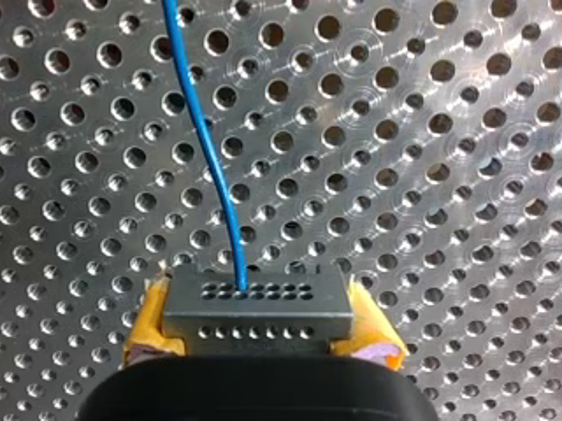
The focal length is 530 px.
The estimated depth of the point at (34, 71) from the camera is 19.7 cm.
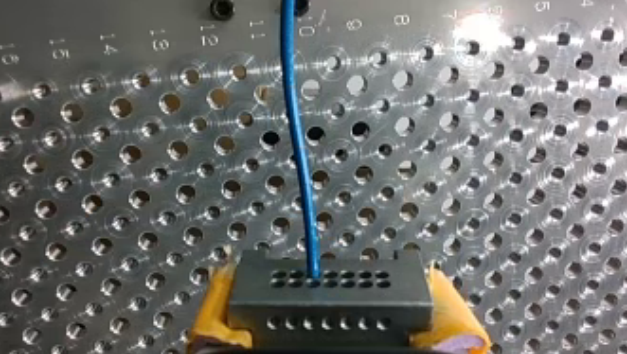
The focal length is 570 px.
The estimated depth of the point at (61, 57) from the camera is 23.6 cm.
